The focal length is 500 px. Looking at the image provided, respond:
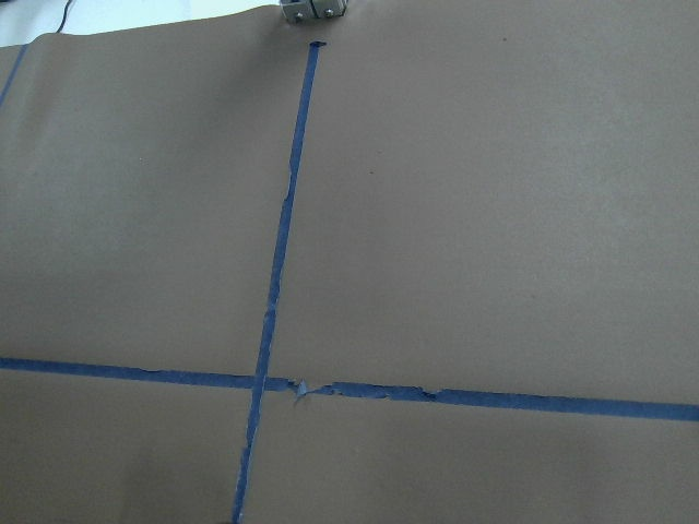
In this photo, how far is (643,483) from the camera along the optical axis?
1.008 ft

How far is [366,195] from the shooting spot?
435 millimetres

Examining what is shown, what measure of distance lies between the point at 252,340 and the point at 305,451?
0.097 m

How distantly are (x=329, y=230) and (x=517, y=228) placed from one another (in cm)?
15.2

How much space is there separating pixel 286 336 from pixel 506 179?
0.713 feet

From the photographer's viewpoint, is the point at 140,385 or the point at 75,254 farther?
the point at 75,254

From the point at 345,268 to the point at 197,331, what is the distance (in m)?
0.136

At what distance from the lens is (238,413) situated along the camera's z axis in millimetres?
386

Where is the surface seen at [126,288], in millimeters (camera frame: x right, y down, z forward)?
(-203, 26, 457)

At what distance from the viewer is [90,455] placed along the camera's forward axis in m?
0.401

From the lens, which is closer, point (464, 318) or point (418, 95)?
point (464, 318)

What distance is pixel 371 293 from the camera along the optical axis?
39.8cm

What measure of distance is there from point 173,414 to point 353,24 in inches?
16.06

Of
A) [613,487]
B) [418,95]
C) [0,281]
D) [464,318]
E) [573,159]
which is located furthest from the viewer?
[0,281]

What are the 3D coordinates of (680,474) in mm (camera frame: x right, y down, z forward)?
(200, 130, 305)

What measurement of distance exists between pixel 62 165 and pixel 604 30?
550 millimetres

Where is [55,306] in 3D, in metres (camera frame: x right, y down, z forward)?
(-0.275, 0.043, 0.469)

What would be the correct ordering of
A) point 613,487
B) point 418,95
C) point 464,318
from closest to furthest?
1. point 613,487
2. point 464,318
3. point 418,95

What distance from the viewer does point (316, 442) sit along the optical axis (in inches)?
14.31

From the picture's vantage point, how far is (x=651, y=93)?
0.408 metres

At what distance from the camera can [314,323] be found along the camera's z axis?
40.0cm

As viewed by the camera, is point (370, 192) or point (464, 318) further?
point (370, 192)

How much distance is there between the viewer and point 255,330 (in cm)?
41.0
